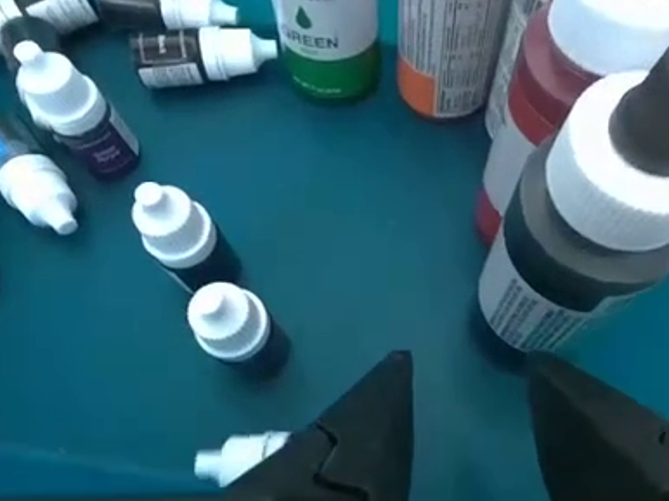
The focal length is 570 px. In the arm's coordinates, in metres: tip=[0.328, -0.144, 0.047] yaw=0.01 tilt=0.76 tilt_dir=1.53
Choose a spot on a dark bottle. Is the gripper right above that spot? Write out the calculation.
Dark bottle: pixel (607, 221)
Where the gripper would land: (443, 421)
Offset right in the image: about 0.019 m
Offset up in the image: about 0.019 m
Image right, in the arm's axes = (cos(yaw), sin(yaw)) = (cos(0.01), sin(0.01)) = (1.000, 0.010)
Image up, in the arm's axes = (-sin(yaw), cos(yaw)) = (-0.010, 1.000)
Move = offset right * image right + offset up * image up = 0.019 * (1.000, 0.010) + 0.019 * (-0.010, 1.000) = (0.019, 0.019) m
New position = tip + move = (0.328, -0.144) + (0.019, 0.019) = (0.347, -0.125) m
Length of the move = sqrt(0.019^2 + 0.019^2) = 0.027 m
Lined up (within 0.02 m)? 0.027 >= 0.02, so no
